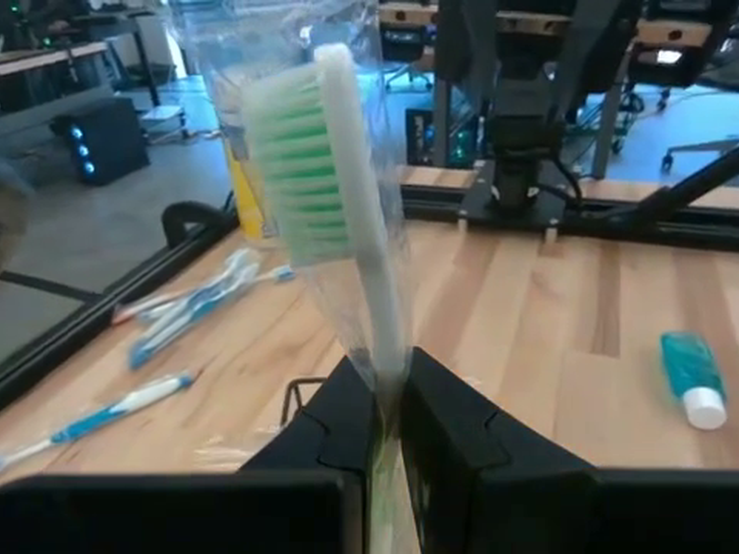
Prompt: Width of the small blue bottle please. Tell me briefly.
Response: Probably around 37 millimeters.

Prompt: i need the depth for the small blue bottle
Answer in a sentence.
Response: The camera is 382 millimeters from the small blue bottle.

